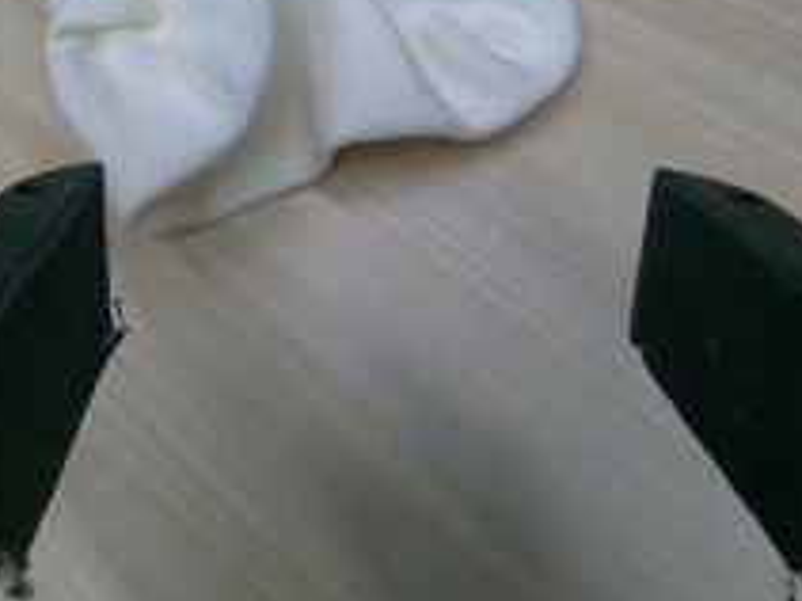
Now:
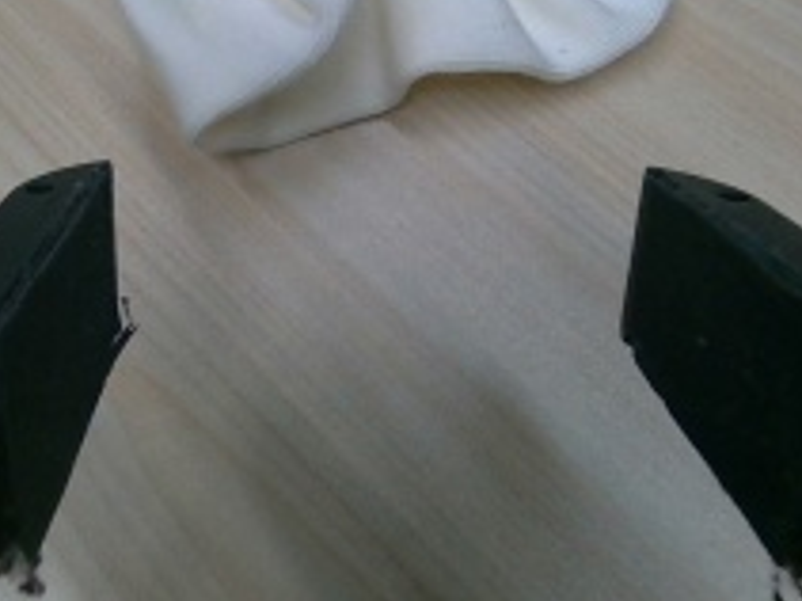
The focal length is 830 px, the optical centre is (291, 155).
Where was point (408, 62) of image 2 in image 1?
[329, 134]
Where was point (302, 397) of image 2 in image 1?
[242, 460]
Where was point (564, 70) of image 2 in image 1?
[478, 129]
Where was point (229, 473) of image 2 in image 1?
[176, 539]
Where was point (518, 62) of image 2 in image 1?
[433, 126]
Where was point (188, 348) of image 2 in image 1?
[135, 420]
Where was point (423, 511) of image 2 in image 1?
[360, 563]
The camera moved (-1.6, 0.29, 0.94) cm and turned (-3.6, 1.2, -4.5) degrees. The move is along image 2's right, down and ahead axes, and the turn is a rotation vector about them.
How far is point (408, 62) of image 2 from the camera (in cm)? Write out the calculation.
Match in image 1: (329, 134)
Lens distortion: small
Corrected for the turn = (329, 134) rotated by (3.6, -1.2, 4.5) degrees = (315, 84)
Parallax in x = 315 - 408 = -93 px
Pixels from centre = 315 - 291 = 24 px
Depth = (focal length · move right - pixels from centre · move ahead) / parallax = (830 · (-1.6) - 24 · 0.94) / (-93) = (-1328 - 22.56) / (-93) = -1350.56 / (-93) = 14.5 cm
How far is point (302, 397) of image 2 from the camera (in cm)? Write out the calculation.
Match in image 1: (242, 460)
Lens distortion: small
Corrected for the turn = (242, 460) rotated by (3.6, -1.2, 4.5) degrees = (204, 397)
Parallax in x = 204 - 302 = -98 px
Pixels from centre = 204 - 291 = -87 px
Depth = (focal length · move right - pixels from centre · move ahead) / parallax = (830 · (-1.6) - (-87) · 0.94) / (-98) = (-1328 - (-81.78)) / (-98) = -1246.22 / (-98) = 12.7 cm
